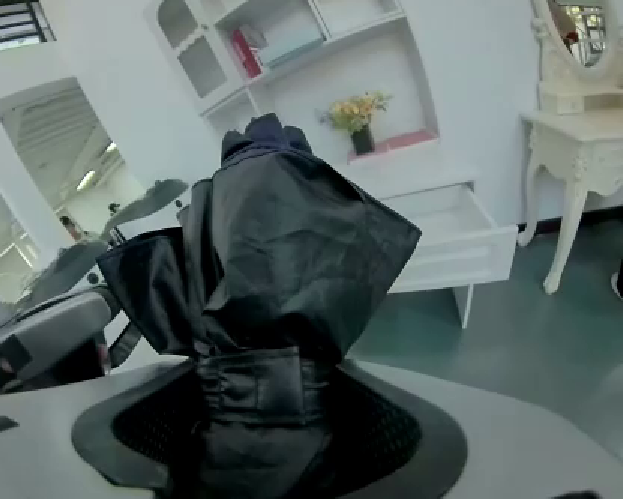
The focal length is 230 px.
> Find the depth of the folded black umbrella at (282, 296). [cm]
~8.6 centimetres
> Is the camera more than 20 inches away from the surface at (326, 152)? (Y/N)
Y
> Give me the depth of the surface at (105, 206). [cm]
~398.5 centimetres
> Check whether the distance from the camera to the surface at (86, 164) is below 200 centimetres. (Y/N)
N
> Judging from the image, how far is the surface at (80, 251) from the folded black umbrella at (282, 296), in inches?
~45.9 inches
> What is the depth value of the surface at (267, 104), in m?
~0.985 metres
